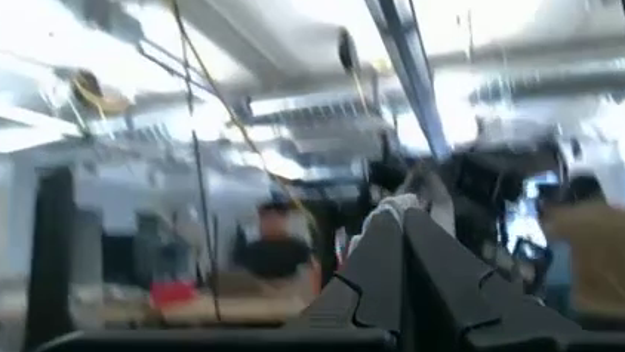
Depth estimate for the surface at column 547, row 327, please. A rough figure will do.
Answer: 5 cm.
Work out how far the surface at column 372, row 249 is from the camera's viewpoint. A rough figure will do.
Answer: 8 cm.
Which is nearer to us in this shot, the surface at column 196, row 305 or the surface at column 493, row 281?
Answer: The surface at column 493, row 281.
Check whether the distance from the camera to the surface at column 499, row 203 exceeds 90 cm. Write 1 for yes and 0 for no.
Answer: 0
